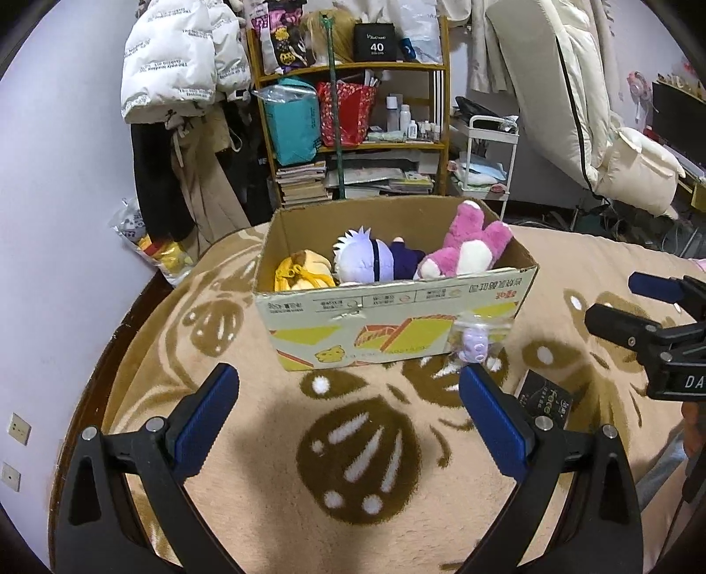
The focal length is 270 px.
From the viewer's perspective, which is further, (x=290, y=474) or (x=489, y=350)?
(x=489, y=350)

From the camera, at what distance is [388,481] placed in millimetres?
190

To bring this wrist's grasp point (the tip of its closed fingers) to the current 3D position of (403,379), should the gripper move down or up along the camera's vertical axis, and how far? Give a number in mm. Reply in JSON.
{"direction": "down", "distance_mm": 56}

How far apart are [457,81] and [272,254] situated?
4.121ft

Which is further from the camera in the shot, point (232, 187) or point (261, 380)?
point (232, 187)

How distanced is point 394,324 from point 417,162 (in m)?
1.007

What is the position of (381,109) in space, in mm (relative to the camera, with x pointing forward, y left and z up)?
(953, -134, 744)

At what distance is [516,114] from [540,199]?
566mm

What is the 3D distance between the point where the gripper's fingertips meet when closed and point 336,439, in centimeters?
13.4

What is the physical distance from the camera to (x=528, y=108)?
0.716 metres

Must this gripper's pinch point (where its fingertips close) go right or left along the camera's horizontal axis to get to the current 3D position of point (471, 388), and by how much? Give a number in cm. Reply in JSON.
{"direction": "right", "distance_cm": 4.9}

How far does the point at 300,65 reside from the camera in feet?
2.391

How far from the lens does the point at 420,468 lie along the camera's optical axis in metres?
0.195

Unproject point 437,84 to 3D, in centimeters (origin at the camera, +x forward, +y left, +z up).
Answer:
(87.1, -37.4, 86.2)

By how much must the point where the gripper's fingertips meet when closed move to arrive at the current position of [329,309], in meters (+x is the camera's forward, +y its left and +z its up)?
(0.075, 0.014, 0.019)

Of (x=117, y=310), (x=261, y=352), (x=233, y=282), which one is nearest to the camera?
(x=261, y=352)

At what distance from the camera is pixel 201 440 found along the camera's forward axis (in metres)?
0.070

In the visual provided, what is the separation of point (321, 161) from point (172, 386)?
931mm

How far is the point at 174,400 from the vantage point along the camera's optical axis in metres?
0.254

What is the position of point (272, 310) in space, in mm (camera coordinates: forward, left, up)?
(201, 58, -16)

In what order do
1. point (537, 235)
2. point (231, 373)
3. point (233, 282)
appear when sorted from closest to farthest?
1. point (231, 373)
2. point (233, 282)
3. point (537, 235)

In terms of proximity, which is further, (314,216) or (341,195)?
(341,195)

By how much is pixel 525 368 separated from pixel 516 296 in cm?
9.6

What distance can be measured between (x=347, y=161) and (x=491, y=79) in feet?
2.477

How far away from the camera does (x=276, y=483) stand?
18.8 centimetres

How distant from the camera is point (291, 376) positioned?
0.876 feet

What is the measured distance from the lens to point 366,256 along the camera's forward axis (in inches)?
11.92
